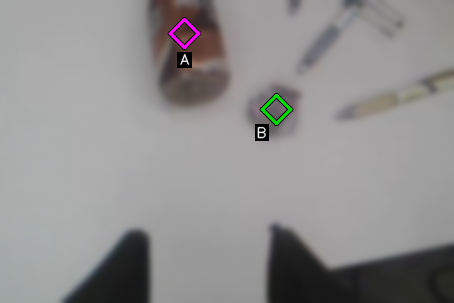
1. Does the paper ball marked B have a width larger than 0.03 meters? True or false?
true
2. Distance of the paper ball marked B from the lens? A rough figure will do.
0.38 meters
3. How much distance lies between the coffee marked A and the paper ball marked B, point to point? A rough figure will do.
0.10 meters
